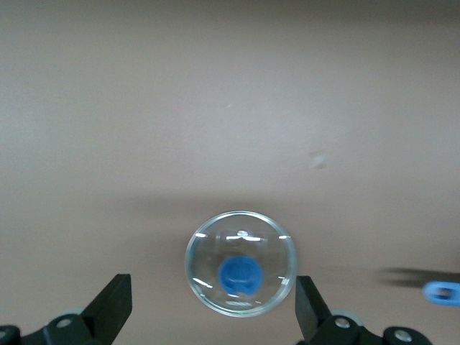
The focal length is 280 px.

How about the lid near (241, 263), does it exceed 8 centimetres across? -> Yes.
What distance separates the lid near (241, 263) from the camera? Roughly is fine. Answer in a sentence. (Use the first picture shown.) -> From where the picture was taken, the lid near (241, 263) is about 42 centimetres away.
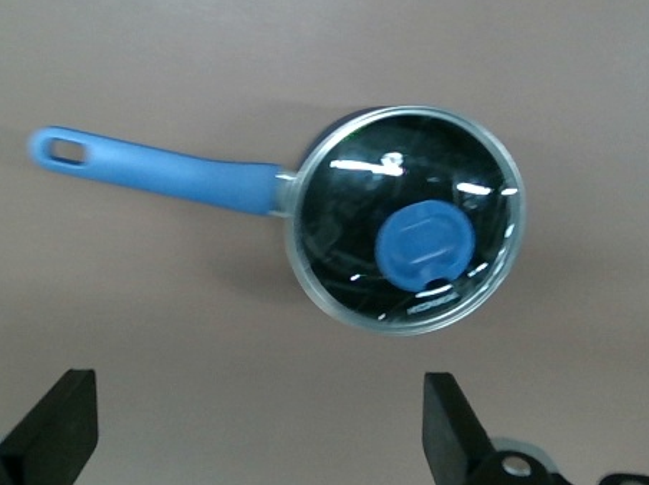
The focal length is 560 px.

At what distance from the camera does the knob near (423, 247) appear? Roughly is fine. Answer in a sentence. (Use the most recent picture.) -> The knob near (423, 247) has a depth from the camera of 36 centimetres.
